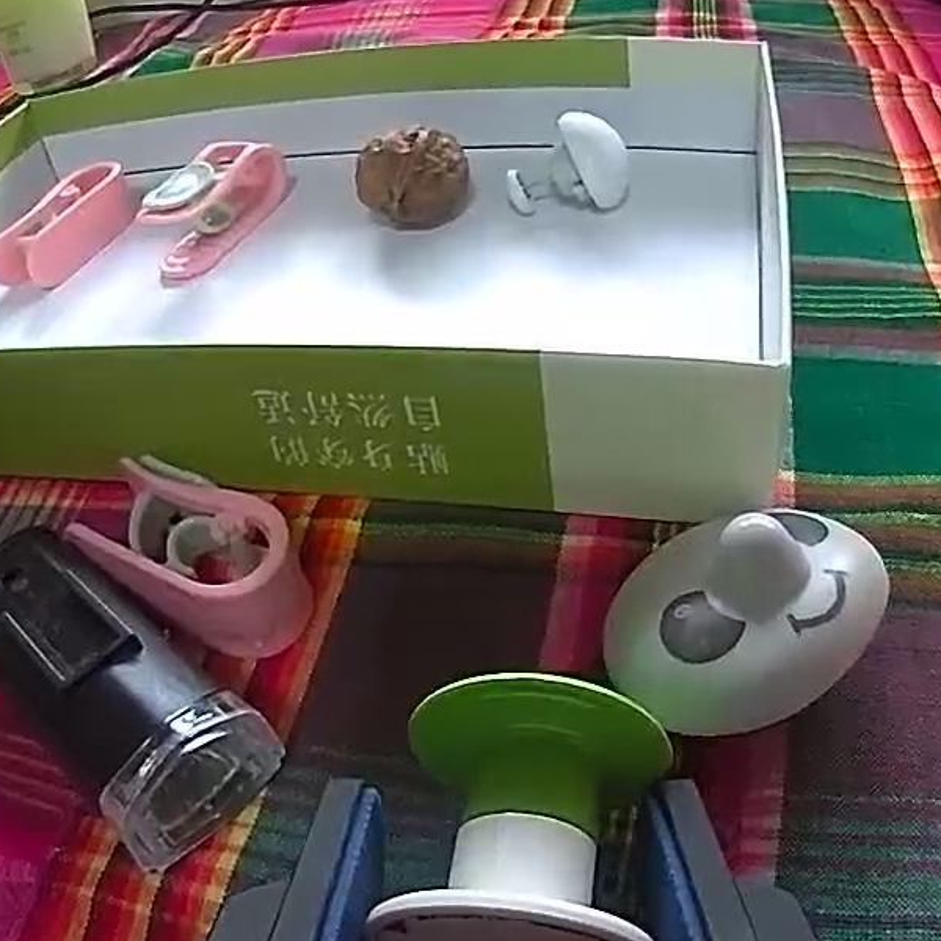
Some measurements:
Can the hand, opened 0.03 m, get around the white knob at 755,573? Return a boolean.
=> True
What's the distance to the white knob at 755,573 from the camera position? Measure in metres. No need to be exact. Use a full sentence.
=> The white knob at 755,573 is at a depth of 0.13 m.
Estimate the camera's range to the spool at 537,758. Measure in metres. No need to be exact. Use a full sentence.
=> In camera coordinates, the spool at 537,758 has a depth of 0.11 m.
I'm wondering how far the spool at 537,758 is from the white knob at 755,573. Measure in metres. No need to be exact. Use a full sentence.
=> As the crow flies, the white knob at 755,573 to the spool at 537,758 is 0.04 m.
